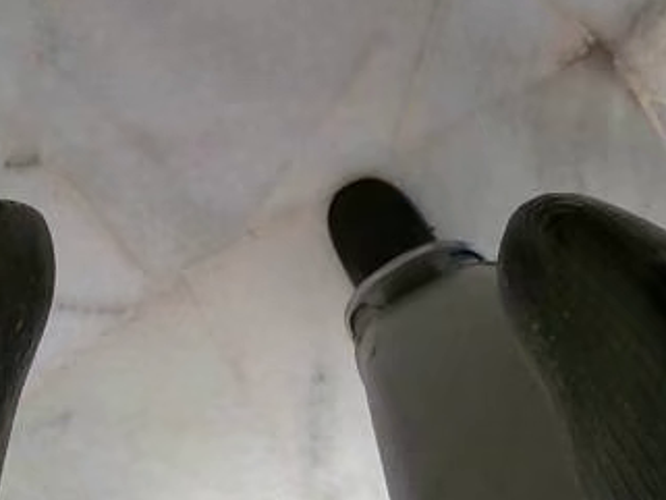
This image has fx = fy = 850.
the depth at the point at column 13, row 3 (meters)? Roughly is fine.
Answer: 0.65 meters
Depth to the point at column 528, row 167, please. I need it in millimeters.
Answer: 645 millimeters
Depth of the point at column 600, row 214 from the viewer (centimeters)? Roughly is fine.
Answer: 9 centimeters
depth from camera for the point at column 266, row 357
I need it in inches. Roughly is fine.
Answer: 26 inches
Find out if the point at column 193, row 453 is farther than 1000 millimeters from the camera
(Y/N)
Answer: N
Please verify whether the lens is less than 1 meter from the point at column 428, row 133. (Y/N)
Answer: Y
